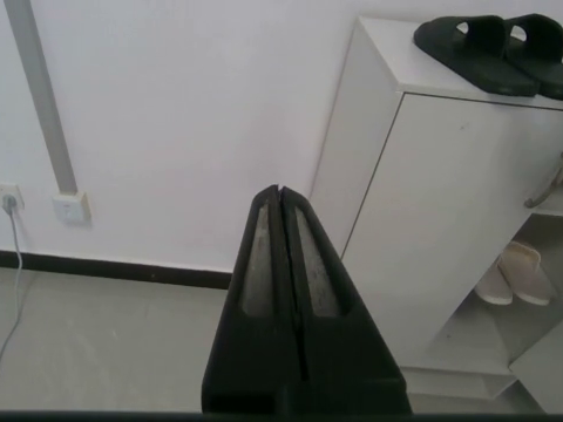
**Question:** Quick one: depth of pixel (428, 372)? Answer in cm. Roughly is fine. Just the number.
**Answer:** 110

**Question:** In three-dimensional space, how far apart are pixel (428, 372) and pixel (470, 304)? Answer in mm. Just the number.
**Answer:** 227

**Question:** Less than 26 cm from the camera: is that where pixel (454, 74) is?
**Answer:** no

